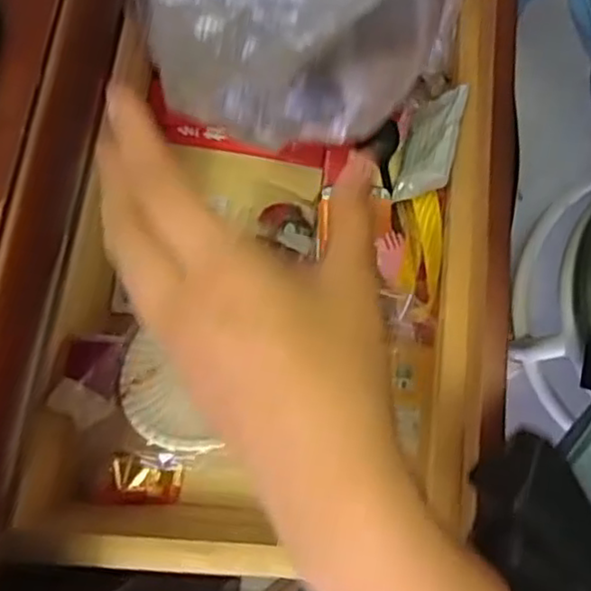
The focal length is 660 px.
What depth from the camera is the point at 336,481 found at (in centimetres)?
21.8

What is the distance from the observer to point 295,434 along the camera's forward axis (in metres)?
0.220

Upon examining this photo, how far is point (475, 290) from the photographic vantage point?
379 mm

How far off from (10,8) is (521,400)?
0.589 meters

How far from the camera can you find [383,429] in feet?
0.727

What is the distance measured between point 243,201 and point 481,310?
21.2 cm

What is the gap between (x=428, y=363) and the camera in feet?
1.525

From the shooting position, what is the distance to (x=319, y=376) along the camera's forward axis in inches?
8.65

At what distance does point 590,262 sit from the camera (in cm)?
55.2

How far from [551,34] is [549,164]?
0.156 m

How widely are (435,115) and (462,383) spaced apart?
7.12 inches

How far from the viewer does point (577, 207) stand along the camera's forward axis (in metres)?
0.676

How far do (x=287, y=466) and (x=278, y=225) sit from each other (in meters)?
0.289

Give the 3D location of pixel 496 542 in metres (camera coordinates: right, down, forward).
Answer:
(0.073, 0.083, 0.245)

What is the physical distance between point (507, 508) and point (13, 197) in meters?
0.222

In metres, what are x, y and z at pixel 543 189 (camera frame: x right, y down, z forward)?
(0.301, -0.125, 0.754)

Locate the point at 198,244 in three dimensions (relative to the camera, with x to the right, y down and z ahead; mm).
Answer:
(-28, -18, 223)

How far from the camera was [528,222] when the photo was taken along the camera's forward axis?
2.501 feet
